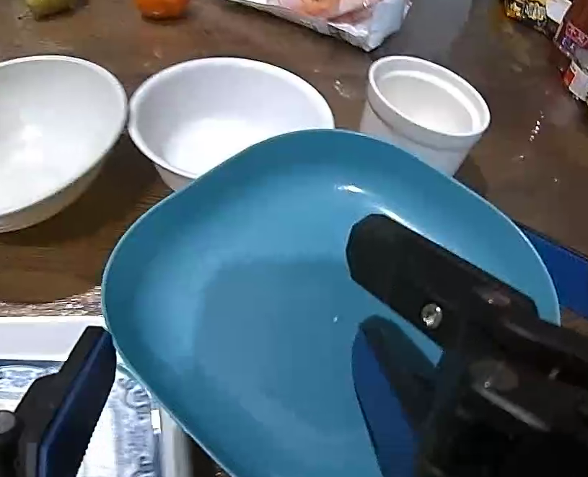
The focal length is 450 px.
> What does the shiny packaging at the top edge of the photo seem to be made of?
Foil or shiny plastic
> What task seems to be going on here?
Handling dishes on a table
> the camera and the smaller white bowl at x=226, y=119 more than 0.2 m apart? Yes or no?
Yes
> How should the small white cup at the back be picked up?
Grip it gently by the rim
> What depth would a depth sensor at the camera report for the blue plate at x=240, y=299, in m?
0.141 m
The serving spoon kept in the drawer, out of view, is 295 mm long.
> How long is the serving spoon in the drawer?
The serving spoon is 295 mm long.
